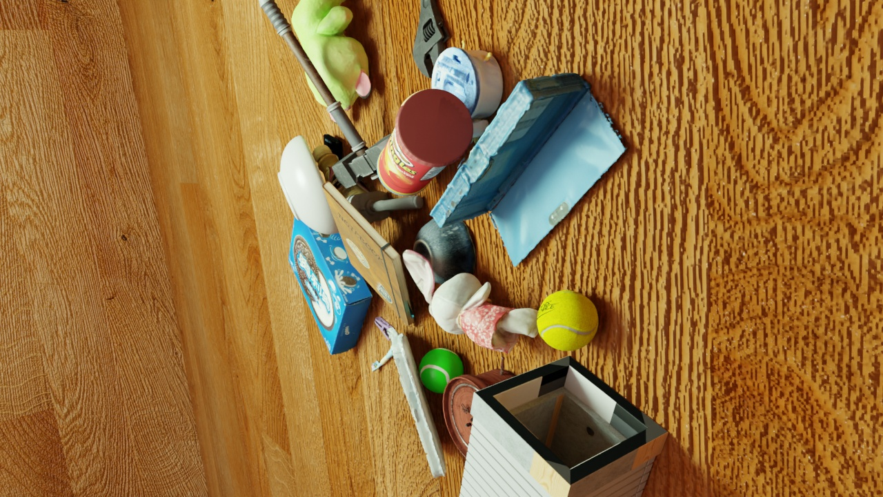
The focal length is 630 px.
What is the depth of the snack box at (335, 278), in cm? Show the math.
Edges: (295, 218), (353, 347)
True span across the view: about 26.8 cm
Span in the image = sqrt((353 - 295)^2 + (347 - 218)^2) = 141 px
Depth = focal length * true span / span in the image = 630 * 26.8 / 141 = 119.7 cm
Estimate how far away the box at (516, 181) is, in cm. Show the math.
Edges: (578, 74), (439, 226)
True span across the view: about 22.5 cm
Span in the image = sqrt((578 - 439)^2 + (226 - 74)^2) = 206 px
Depth = focal length * true span / span in the image = 630 * 22.5 / 206 = 68.8 cm
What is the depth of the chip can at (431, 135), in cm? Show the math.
Edges: (446, 91), (402, 195)
True span across the view: about 14.1 cm
Span in the image = sqrt((446 - 402)^2 + (195 - 91)^2) = 113 px
Depth = focal length * true span / span in the image = 630 * 14.1 / 113 = 78.6 cm
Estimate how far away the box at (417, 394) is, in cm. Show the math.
Edges: (393, 329), (441, 476)
True span across the view: about 23.6 cm
Span in the image = sqrt((441 - 393)^2 + (476 - 329)^2) = 155 px
Depth = focal length * true span / span in the image = 630 * 23.6 / 155 = 95.9 cm
